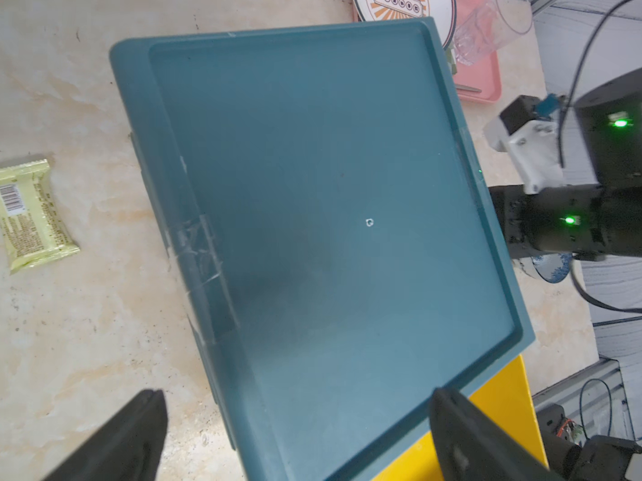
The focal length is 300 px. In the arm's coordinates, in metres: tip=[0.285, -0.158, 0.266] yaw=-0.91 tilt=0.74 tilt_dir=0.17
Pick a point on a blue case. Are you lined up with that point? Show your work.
Blue case: pixel (319, 195)
Where the gripper would land if lowered vertically: (256, 367)
Gap right in the picture ≈ 0.031 m
Gap up in the picture ≈ 0.071 m
Picture right, in the arm's axes = (cos(yaw), sin(yaw)) = (cos(-0.91), sin(-0.91)) = (0.614, -0.790)
Picture up, in the arm's axes = (-sin(yaw), cos(yaw)) = (0.790, 0.614)
Move = gap right × picture right + gap up × picture up = 0.031 × (0.614, -0.790) + 0.071 × (0.790, 0.614) = (0.075, 0.019) m
New position = tip + move = (0.285, -0.158) + (0.075, 0.019) = (0.360, -0.139) m
Length of the move = √(0.075² + 0.019²) = 0.077 m
Lined up (within 0.02 m)? 0.077 ≥ 0.02, so no
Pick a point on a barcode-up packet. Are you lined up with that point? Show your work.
Barcode-up packet: pixel (39, 242)
Where the gripper would land if lowered vertically: (256, 367)
Gap right in the picture ≈ -0.140 m
Gap up in the picture ≈ 0.066 m
Picture right, in the arm's axes = (cos(yaw), sin(yaw)) = (cos(-0.91), sin(-0.91)) = (0.614, -0.790)
Picture up, in the arm's axes = (-sin(yaw), cos(yaw)) = (0.790, 0.614)
Move = gap right × picture right + gap up × picture up = -0.140 × (0.614, -0.790) + 0.066 × (0.790, 0.614) = (-0.034, 0.151) m
New position = tip + move = (0.285, -0.158) + (-0.034, 0.151) = (0.251, -0.007) m
Length of the move = √((-0.034)² + 0.151²) = 0.155 m
Lined up (within 0.02 m)? 0.155 ≥ 0.02, so no
